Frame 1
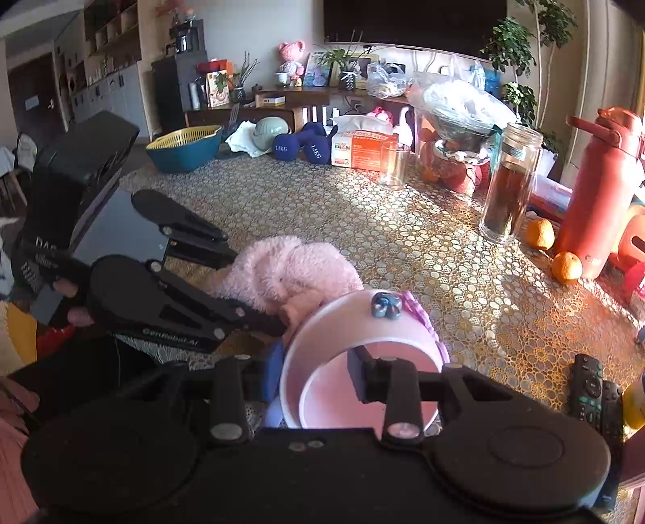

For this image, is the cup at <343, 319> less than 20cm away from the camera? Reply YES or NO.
YES
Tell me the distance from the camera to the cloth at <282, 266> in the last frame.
around 20.1cm
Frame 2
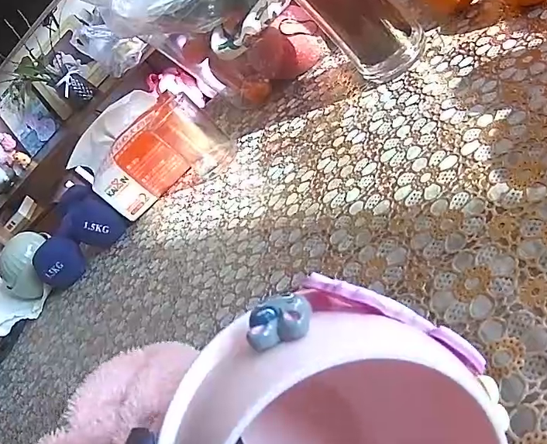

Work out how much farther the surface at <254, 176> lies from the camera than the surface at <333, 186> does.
around 10.7cm
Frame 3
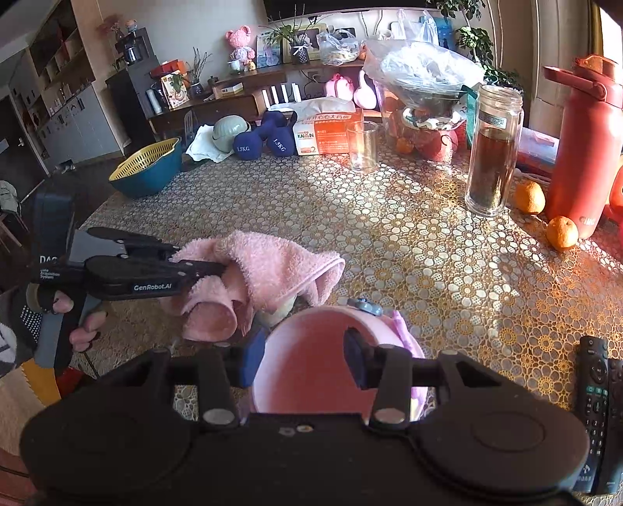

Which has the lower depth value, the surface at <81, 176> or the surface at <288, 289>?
the surface at <288, 289>
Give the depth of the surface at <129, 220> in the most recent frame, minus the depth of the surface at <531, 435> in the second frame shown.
34.9cm
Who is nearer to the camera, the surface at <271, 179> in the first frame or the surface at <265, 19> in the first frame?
the surface at <271, 179> in the first frame
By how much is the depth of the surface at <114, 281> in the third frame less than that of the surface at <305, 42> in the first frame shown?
158.4cm
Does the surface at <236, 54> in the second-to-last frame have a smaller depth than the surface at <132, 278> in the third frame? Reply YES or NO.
NO
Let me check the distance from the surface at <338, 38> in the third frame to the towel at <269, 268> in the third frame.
around 175.5cm
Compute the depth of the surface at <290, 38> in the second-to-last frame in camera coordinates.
around 56.1cm
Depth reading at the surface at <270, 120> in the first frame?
around 65.8cm
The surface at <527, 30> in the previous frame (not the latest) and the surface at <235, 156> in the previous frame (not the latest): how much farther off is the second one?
around 22.2cm
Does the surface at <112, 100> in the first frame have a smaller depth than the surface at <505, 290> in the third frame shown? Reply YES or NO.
NO
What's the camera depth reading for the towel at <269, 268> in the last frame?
around 25.6cm
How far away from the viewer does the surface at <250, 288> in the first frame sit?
around 20.1cm
